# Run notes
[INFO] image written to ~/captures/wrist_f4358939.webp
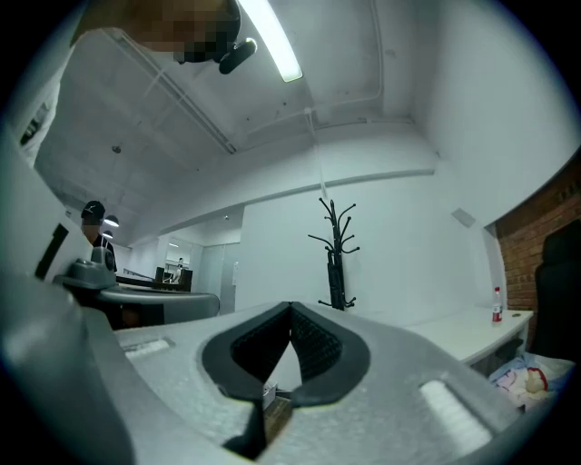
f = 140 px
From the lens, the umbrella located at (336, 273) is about eighty centimetres away.
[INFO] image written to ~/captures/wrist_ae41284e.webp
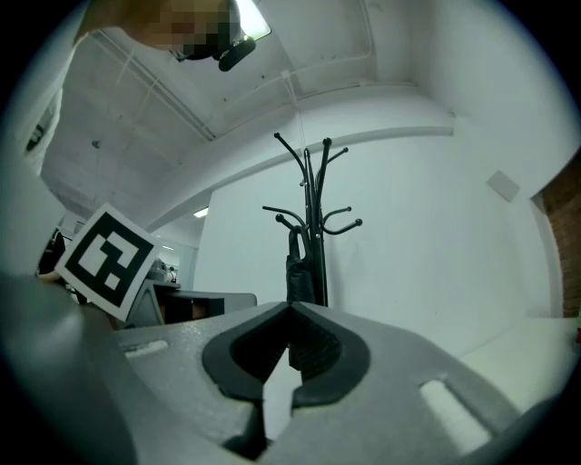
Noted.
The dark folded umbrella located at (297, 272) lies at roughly thirty-two centimetres from the camera.
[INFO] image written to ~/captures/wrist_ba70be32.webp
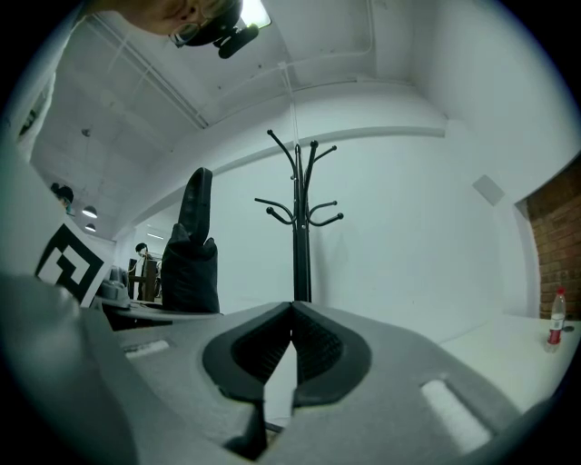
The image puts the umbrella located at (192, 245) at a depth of thirteen centimetres.
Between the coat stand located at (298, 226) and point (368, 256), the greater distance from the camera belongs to point (368, 256).
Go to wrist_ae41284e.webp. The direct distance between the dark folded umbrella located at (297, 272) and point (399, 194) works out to seventy-six centimetres.
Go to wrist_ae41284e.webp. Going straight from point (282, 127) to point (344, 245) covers one hundred thirty-nine centimetres.
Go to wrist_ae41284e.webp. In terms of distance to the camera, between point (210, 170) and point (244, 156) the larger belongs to point (210, 170).
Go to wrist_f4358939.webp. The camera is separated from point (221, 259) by four hundred eighteen centimetres.
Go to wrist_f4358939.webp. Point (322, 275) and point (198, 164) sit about three hundred seventy-eight centimetres from each other.
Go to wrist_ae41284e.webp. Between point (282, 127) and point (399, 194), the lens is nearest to point (399, 194).
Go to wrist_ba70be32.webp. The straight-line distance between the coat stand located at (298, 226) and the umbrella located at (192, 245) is thirty-four centimetres.
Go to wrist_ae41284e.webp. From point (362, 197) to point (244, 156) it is one hundred twenty-four centimetres.
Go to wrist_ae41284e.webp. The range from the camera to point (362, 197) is seventy-three centimetres.
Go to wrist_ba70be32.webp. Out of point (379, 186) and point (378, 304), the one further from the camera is point (379, 186).
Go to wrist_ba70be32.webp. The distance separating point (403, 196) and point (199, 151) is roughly two hundred forty-one centimetres.
